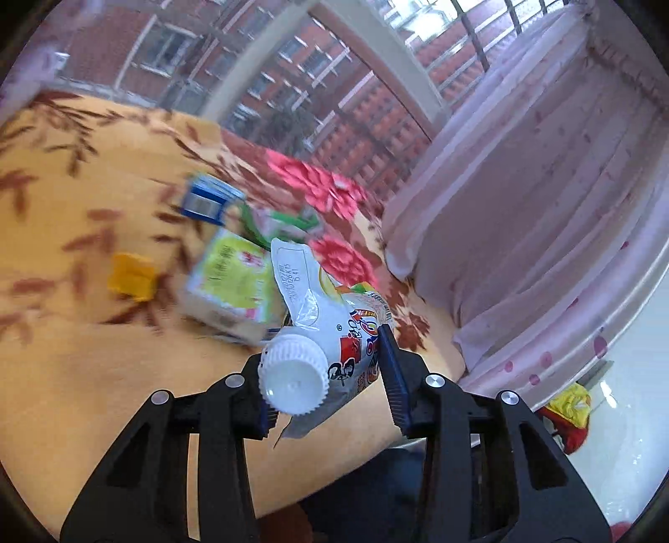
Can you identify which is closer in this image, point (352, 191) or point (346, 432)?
point (346, 432)

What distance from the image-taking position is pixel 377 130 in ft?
2.760

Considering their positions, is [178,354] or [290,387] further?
[178,354]

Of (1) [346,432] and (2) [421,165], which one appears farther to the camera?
(2) [421,165]

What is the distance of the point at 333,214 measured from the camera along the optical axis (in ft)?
2.243

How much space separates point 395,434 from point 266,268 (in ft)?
0.912

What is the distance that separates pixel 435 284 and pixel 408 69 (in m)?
0.679

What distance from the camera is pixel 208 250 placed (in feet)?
0.827

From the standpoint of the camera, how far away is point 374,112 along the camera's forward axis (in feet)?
2.531

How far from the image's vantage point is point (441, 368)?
48.9cm

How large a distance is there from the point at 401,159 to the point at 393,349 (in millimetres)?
1076

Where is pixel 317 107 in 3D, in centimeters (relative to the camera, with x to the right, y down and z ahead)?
(-6.0, -50.9, 67.8)

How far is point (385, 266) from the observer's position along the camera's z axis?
72.5 cm

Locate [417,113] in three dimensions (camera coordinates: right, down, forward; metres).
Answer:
(0.259, -0.504, 0.680)

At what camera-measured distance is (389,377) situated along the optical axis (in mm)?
88

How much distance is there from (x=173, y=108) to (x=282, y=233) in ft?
1.690

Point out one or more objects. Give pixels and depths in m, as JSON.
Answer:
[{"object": "white pouch", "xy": [334, 326], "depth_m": 0.087}]

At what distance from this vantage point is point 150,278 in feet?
0.651
